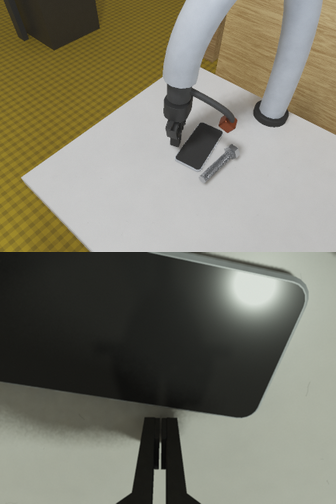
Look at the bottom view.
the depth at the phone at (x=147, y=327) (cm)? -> I'd estimate 11.0 cm.
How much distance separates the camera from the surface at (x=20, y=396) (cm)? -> Estimated at 13.6 cm.
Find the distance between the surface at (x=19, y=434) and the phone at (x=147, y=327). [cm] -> Straight line: 9.6 cm.
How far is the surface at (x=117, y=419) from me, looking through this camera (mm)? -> It's 145 mm away.
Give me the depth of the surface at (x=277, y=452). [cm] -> Looks like 15.8 cm.
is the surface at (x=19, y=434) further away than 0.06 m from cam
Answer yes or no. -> yes
